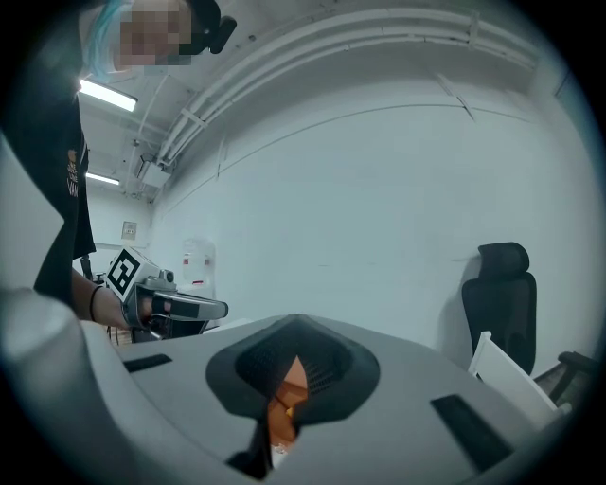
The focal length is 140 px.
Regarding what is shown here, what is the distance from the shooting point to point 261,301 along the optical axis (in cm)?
100.1

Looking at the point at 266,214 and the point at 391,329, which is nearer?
the point at 391,329

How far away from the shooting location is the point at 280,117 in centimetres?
114.5

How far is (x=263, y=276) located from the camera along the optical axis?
1.016 meters

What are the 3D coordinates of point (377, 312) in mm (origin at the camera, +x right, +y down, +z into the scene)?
(406, 364, 668)

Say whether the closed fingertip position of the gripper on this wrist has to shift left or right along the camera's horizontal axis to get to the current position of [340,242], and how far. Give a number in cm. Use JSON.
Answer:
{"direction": "right", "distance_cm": 23.2}

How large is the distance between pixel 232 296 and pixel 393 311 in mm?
1208

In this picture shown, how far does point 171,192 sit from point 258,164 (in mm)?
2570

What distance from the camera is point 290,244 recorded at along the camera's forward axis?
94.7cm

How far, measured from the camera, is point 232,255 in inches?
46.74

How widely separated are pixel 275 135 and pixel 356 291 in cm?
142.9

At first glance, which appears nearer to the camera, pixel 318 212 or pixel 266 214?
pixel 318 212

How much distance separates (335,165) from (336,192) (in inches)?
7.98

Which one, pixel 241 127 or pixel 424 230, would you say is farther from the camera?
pixel 241 127

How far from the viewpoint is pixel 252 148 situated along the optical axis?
1247mm

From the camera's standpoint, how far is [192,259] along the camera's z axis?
3.810 ft

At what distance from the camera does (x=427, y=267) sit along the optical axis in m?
0.580

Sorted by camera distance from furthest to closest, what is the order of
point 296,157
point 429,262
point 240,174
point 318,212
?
point 240,174 > point 296,157 > point 318,212 > point 429,262

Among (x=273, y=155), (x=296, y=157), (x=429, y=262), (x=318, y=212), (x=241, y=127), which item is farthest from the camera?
(x=241, y=127)

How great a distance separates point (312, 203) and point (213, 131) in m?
2.382

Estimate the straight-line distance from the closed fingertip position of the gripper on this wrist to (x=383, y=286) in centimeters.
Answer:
73.7

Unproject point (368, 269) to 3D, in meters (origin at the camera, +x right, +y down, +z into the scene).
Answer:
(0.363, 0.137, 0.718)

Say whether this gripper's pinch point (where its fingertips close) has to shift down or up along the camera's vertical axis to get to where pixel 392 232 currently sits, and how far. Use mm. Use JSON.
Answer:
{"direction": "up", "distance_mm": 114}

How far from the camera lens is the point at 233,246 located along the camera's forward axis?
1.191 metres

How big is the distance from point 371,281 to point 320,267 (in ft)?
0.984

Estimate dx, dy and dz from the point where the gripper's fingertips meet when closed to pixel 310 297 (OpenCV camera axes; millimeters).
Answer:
(62, 278, 738)

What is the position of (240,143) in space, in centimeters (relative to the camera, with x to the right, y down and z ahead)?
(-68.8, -115.1, 136.6)
